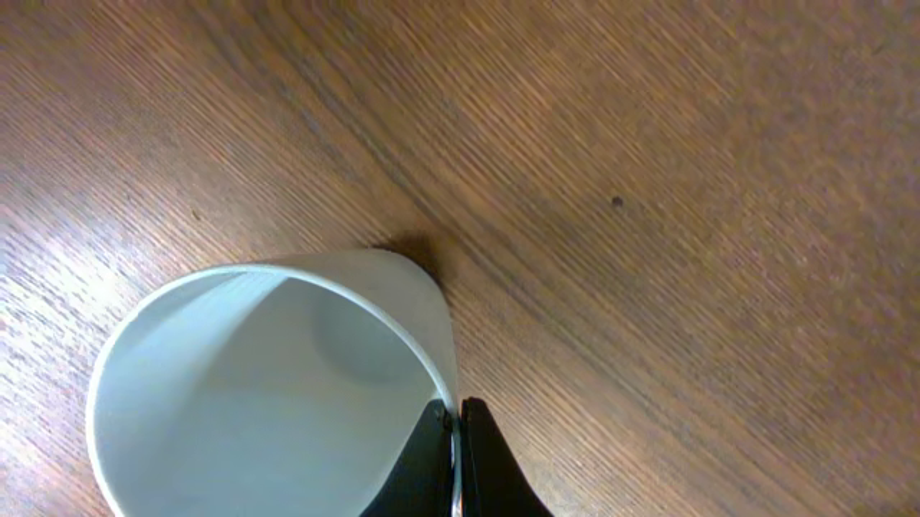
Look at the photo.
Q: Is the target, the round white cup at (x=276, y=365), left or right of where the fingers are? Return JSON.
A: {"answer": "left"}
Q: How far is the round white cup at (x=276, y=365) from me, looking through this camera, in centimeters? Round it. Return JSON.
A: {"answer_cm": 15}
